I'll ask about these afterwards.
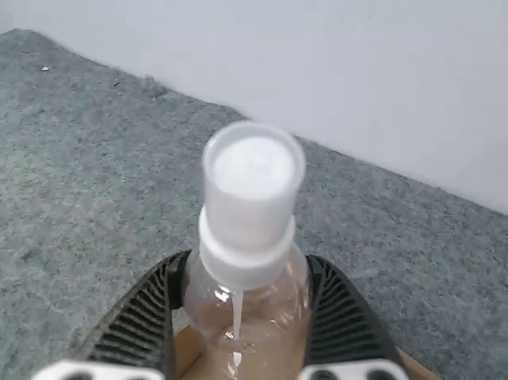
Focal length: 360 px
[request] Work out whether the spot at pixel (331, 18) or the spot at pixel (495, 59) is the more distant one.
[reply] The spot at pixel (331, 18) sits farther back.
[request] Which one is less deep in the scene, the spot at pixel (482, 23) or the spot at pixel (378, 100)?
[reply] The spot at pixel (482, 23), by the look of it.
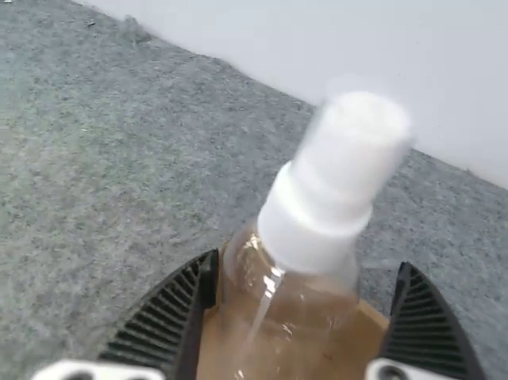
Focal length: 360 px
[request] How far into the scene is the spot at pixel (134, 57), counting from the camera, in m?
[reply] It's 0.376 m away.
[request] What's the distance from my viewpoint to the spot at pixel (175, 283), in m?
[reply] Somewhere near 0.106 m.
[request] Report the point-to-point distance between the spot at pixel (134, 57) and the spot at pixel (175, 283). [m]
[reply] I get 0.335 m.
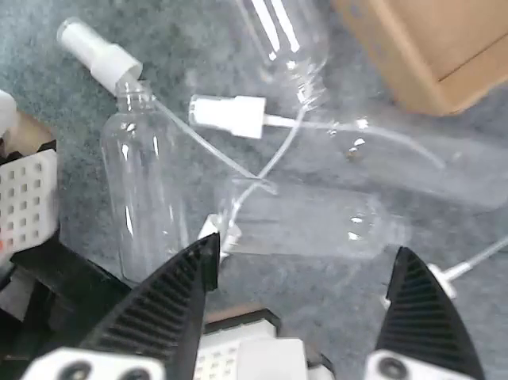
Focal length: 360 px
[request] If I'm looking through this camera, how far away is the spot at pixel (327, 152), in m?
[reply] Looks like 0.221 m.
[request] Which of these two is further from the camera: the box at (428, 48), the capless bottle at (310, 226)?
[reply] My answer is the capless bottle.
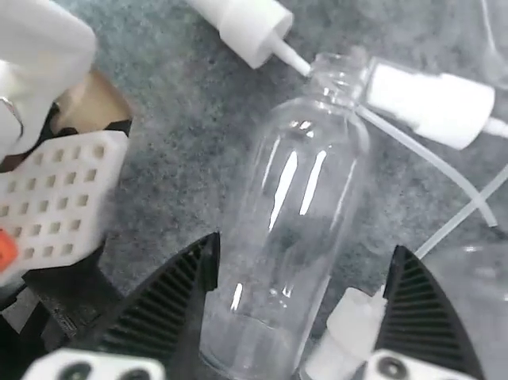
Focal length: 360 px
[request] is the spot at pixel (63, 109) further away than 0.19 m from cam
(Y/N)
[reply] N
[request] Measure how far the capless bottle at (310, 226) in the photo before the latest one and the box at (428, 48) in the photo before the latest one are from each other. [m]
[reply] 0.126 m
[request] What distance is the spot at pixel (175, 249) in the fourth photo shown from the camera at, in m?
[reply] The spot at pixel (175, 249) in the fourth photo shown sits about 0.158 m away.
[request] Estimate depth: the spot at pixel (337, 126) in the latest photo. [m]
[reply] It's 0.141 m away.
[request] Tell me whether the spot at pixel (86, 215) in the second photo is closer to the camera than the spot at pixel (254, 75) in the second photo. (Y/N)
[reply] Y
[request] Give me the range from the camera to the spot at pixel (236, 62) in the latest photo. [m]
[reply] Roughly 0.144 m from the viewpoint.
